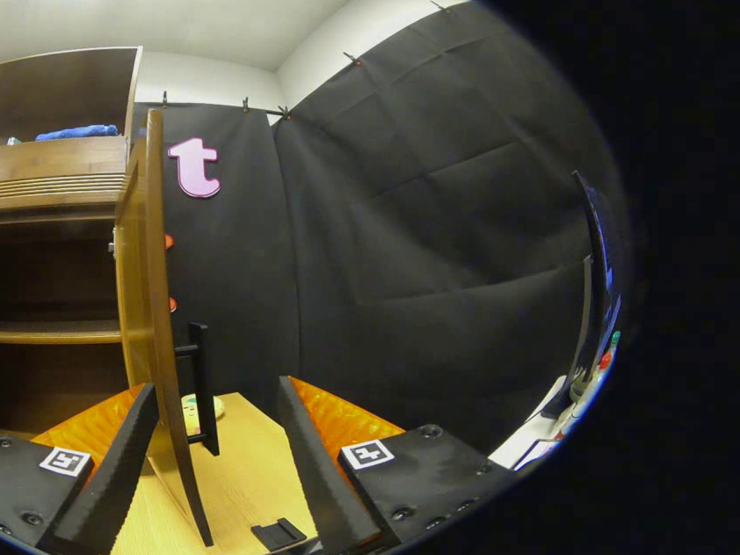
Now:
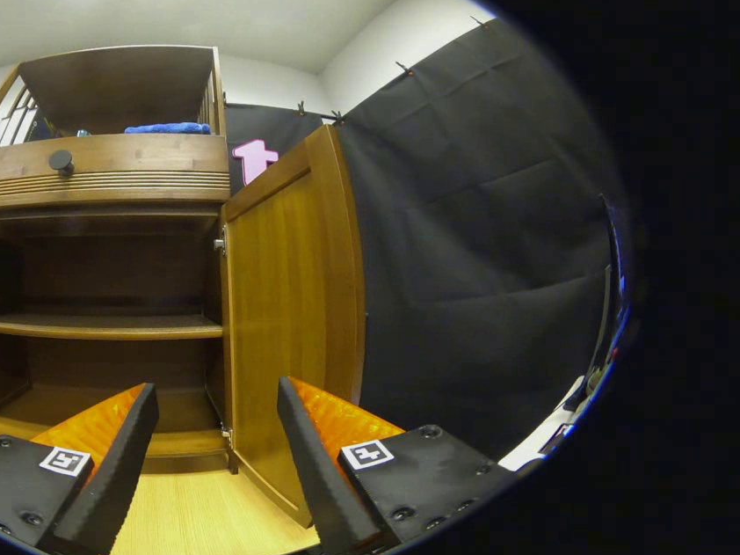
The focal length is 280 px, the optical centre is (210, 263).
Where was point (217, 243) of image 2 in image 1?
[110, 246]
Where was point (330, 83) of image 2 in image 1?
[285, 79]
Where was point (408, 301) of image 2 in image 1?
[354, 299]
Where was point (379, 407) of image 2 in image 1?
hidden
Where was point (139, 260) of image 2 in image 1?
[67, 265]
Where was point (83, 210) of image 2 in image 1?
out of view
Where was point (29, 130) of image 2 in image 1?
out of view
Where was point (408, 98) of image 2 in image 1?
[354, 88]
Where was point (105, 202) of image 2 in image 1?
[6, 211]
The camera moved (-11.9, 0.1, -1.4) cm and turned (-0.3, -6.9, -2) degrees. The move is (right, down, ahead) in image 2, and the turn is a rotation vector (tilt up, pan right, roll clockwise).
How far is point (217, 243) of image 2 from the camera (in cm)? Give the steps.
Same point in image 1: (110, 246)
Lens distortion: small
Without the rotation = (110, 246) rotated by (0.3, 6.9, 2) degrees = (147, 242)
Shift in x = 147 − 217 = -70 px
Pixels from centre = 147 − 210 = -63 px
Depth = (focal length × move right − pixels from centre × move ahead) ÷ shift = (280 × (-11.9) − (-63) × (-1.4)) ÷ (-70) = (-3332 − 88.2) ÷ (-70) = -3420.2 ÷ (-70) = 48.9 cm
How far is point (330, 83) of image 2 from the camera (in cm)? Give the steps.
Same point in image 1: (285, 79)
Lens distortion: too large to triangulate
Estimated depth ≈ 213.9 cm
